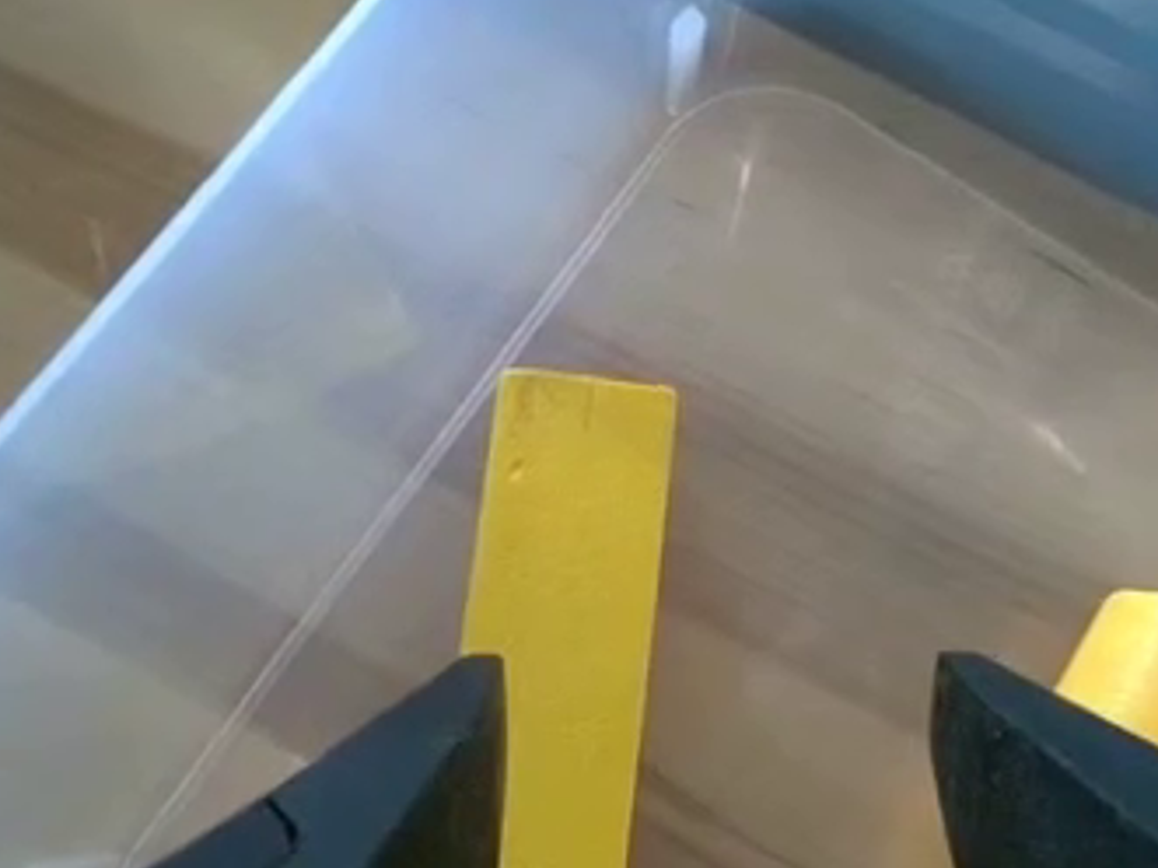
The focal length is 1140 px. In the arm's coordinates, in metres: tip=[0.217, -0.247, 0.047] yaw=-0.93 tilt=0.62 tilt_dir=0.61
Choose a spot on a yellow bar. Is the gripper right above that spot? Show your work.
Yellow bar: at (568, 568)
Where the gripper would land: (688, 736)
Error right in the image ≈ -0.017 m
Error up in the image ≈ 0.020 m
Image right, in the arm's axes = (cos(yaw), sin(yaw)) = (cos(-0.93), sin(-0.93)) = (0.598, -0.802)
Image up, in the arm's axes = (-sin(yaw), cos(yaw)) = (0.802, 0.598)
Move = error right × image right + error up × image up = -0.017 × (0.598, -0.802) + 0.020 × (0.802, 0.598) = (0.006, 0.026) m
New position = tip + move = (0.217, -0.247) + (0.006, 0.026) = (0.223, -0.221) m
Distance to move = √(0.006² + 0.026²) = 0.027 m
Lined up (within 0.02 m)? 0.027 ≥ 0.02, so no
